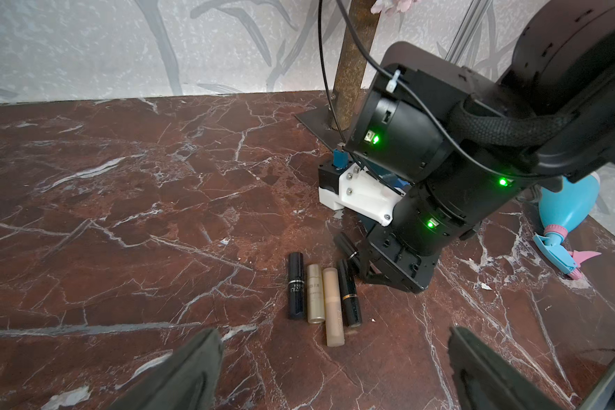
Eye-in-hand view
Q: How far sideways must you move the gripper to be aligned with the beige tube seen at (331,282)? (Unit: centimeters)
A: My estimate is 0.2 cm to the left.
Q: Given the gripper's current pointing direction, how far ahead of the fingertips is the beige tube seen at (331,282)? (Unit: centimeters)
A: Still 16.2 cm.
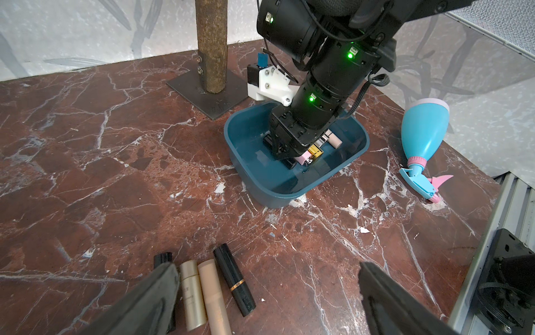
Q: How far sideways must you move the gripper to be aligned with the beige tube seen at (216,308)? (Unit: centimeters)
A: My estimate is 5.6 cm to the left.
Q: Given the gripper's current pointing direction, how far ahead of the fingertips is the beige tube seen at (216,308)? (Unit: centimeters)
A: Still 5.6 cm.
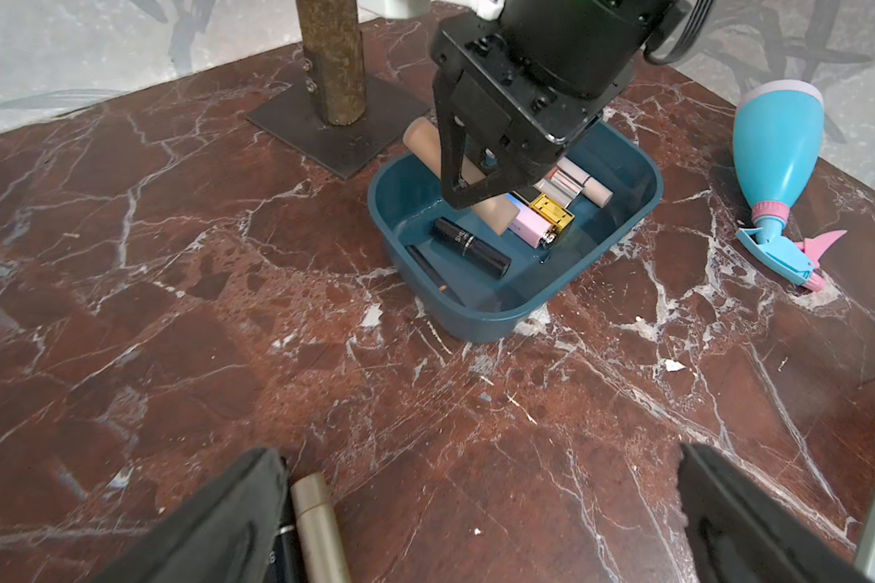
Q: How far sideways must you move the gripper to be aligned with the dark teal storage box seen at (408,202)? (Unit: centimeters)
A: My estimate is 6.2 cm to the left.
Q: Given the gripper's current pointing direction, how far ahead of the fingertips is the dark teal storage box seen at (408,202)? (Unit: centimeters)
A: Still 28.4 cm.
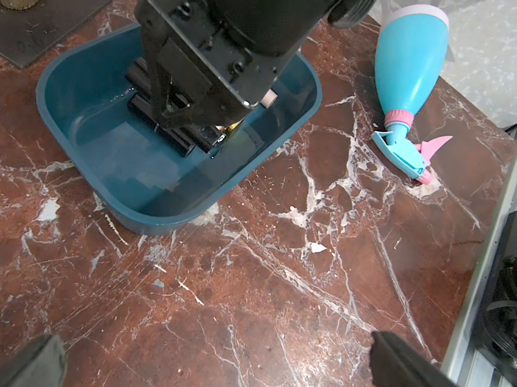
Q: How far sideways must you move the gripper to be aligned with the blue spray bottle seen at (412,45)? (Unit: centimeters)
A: My estimate is 25.2 cm to the right.
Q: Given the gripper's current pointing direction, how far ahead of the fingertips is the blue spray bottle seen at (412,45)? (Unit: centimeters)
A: Still 36.3 cm.
